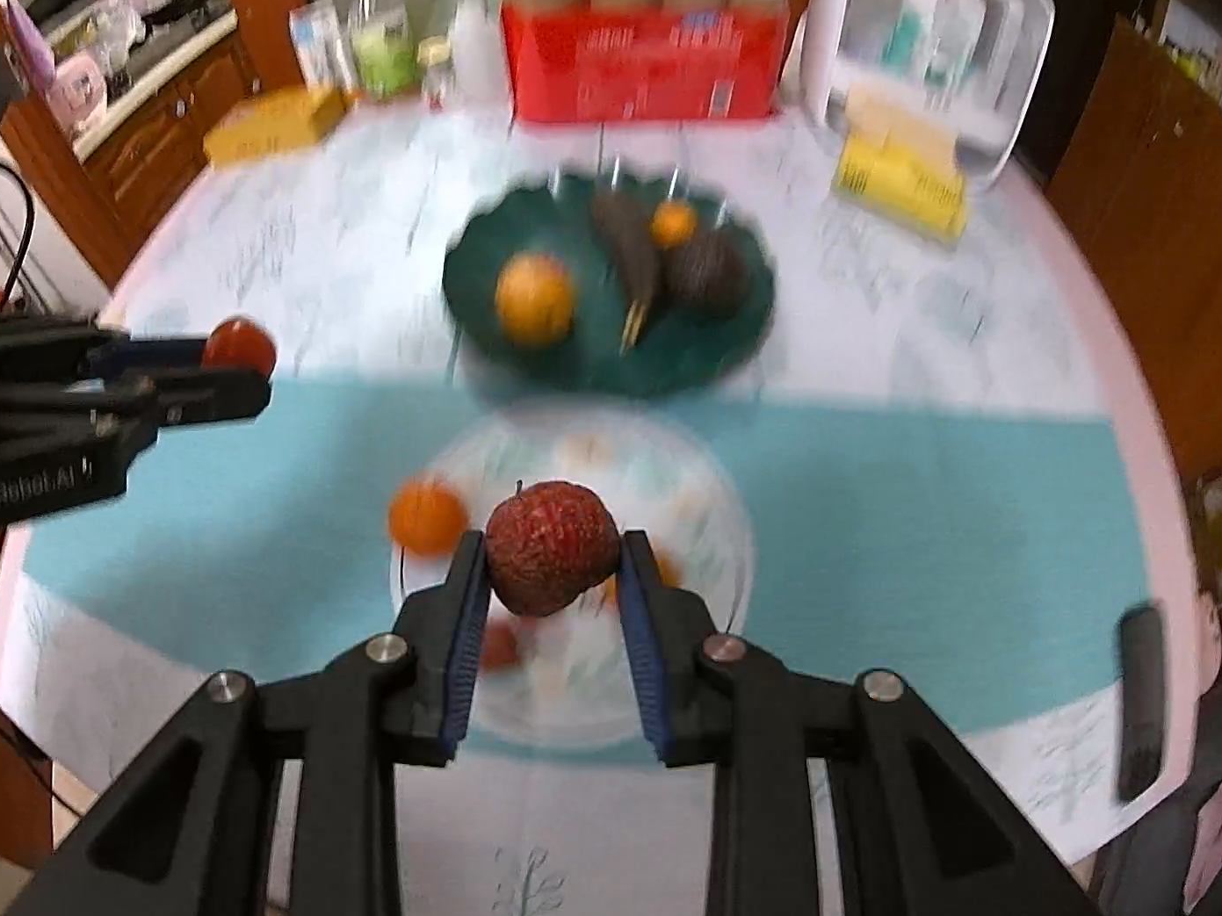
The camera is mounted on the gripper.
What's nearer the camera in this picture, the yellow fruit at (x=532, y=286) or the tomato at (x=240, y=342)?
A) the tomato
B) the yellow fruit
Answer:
A)
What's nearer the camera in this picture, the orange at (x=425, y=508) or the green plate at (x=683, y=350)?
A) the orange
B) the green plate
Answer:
A)
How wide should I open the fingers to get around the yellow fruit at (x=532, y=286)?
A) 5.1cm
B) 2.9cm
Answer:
A)
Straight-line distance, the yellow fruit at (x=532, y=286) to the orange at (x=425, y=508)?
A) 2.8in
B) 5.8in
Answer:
B)
